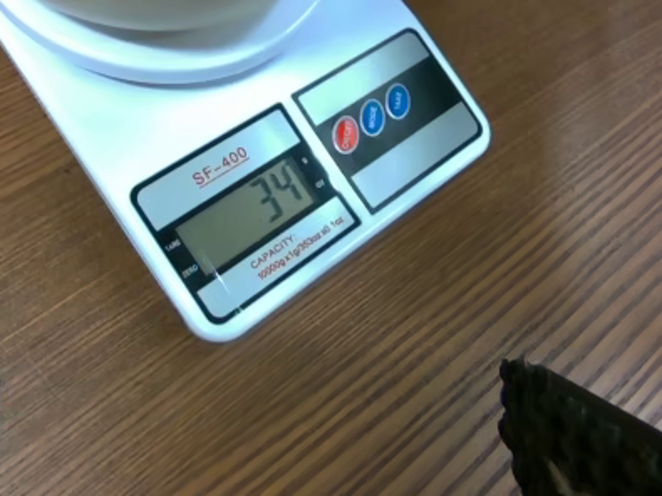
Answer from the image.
Estimate the physical length of the display from the picture. Round it. Tell me briefly. 2 inches or so.
How far back from the lens is the scale? Round it. Tell me briefly. It's 8 inches away.
Using depth, how far is the scale @ (265, 129) from the display @ (272, 196)? Round it. Tell me briefly. It comes to 1 inch.
